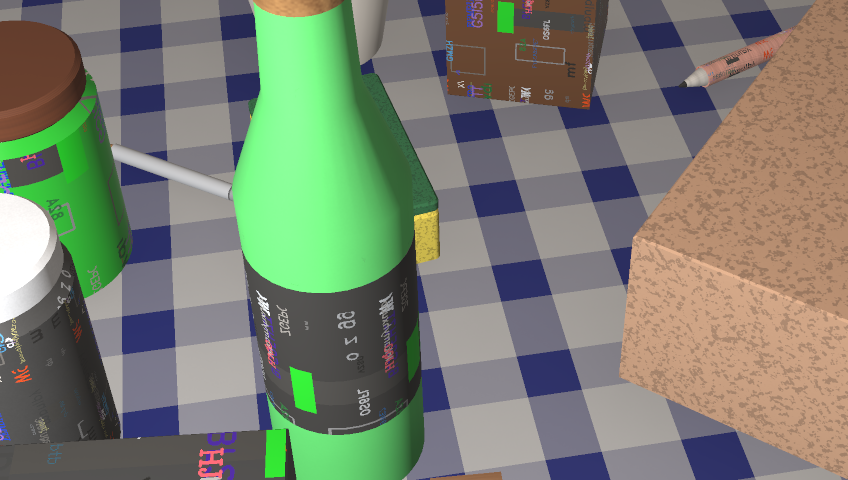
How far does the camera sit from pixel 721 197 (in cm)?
53.5

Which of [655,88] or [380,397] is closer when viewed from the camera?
[380,397]

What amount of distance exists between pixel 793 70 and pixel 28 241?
321mm

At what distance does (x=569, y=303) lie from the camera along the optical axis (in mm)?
609

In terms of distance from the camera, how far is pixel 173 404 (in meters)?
0.57

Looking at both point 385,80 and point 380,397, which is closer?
point 380,397

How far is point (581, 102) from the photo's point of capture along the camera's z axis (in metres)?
0.70

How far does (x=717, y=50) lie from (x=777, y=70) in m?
0.15

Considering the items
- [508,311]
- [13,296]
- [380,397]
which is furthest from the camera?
[508,311]

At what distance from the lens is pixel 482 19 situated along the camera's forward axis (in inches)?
26.78

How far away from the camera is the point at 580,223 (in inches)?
25.42

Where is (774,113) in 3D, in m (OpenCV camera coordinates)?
(0.144, -0.052, 0.570)

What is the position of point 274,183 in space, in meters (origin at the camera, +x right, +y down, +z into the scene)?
(-0.047, -0.018, 0.438)

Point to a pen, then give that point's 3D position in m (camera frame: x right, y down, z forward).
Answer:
[172, 171], at (-0.121, -0.033, 0.671)

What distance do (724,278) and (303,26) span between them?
0.19 metres

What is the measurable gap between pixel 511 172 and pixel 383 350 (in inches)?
8.14

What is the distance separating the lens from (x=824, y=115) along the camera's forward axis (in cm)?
56.8

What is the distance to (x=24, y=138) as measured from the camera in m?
0.55
